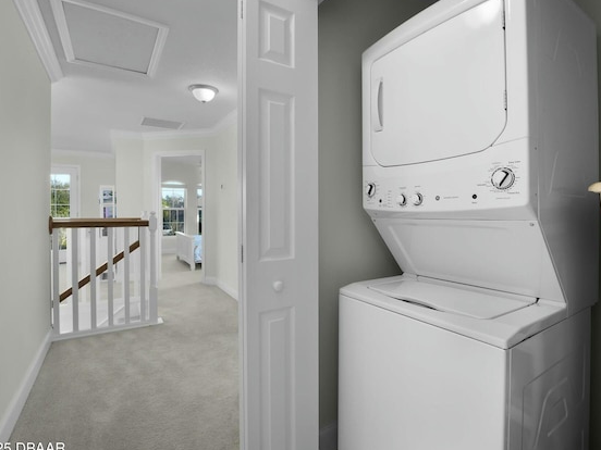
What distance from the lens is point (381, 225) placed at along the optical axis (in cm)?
157

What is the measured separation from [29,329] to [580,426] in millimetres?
3202

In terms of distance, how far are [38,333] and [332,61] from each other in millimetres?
2968

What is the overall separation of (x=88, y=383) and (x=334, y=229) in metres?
2.08

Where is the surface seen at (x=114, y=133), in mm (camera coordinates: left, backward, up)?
(3018, -5711, 1507)

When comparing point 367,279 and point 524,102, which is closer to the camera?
point 524,102

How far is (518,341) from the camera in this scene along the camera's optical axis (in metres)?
0.94

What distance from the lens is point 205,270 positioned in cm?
571

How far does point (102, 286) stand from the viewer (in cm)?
638

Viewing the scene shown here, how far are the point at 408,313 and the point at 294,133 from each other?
821mm

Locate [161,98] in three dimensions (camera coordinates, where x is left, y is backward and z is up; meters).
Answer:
(1.60, -4.02, 1.47)

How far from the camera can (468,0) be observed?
3.58 feet

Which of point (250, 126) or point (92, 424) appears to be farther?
point (92, 424)

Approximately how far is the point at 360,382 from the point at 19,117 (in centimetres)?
252

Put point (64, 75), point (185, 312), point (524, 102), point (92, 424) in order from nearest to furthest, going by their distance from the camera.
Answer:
1. point (524, 102)
2. point (92, 424)
3. point (64, 75)
4. point (185, 312)

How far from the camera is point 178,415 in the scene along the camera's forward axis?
2.08 m

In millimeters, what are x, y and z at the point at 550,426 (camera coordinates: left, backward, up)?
(-807, -1109, -650)

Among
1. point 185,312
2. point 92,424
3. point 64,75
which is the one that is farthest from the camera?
point 185,312

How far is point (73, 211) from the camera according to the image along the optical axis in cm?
813

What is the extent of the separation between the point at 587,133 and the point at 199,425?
2316mm

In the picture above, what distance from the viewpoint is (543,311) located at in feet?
3.65

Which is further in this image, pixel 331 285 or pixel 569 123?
pixel 331 285

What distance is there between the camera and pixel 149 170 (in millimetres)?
5863
